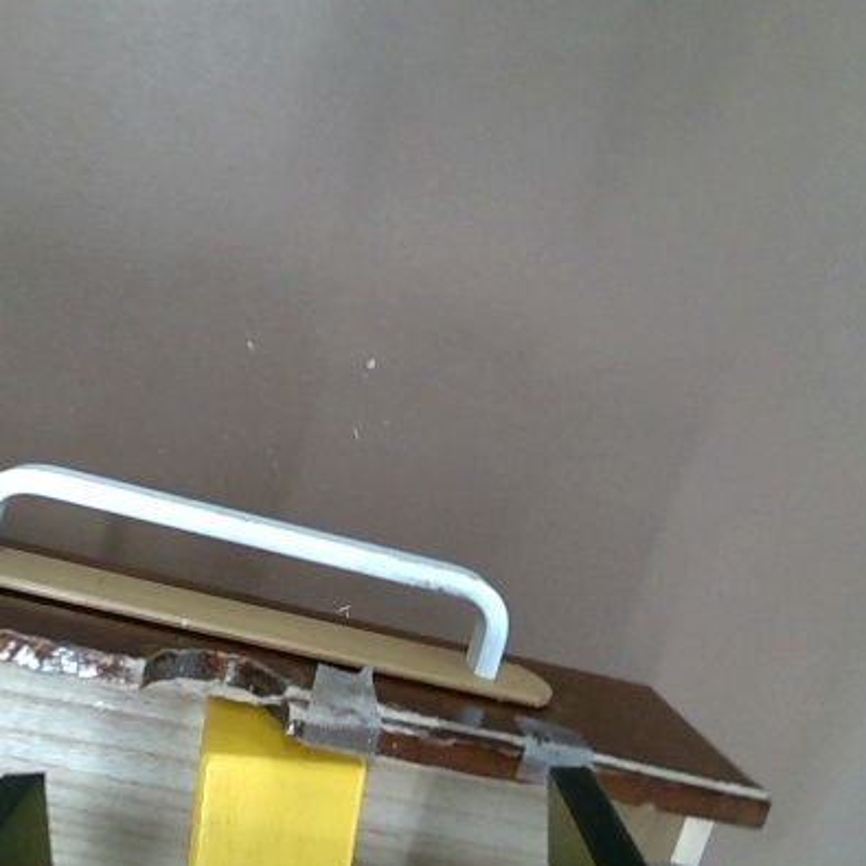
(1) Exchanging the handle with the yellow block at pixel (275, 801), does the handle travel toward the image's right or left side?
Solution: right
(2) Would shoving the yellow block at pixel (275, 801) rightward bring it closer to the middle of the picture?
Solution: yes
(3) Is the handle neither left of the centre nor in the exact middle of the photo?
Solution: no
